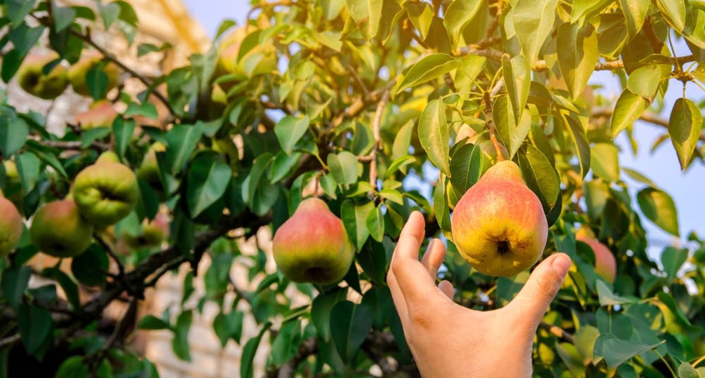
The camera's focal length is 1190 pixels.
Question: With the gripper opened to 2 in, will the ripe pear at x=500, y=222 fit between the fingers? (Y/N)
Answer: N

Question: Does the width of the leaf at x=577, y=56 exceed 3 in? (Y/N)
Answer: N

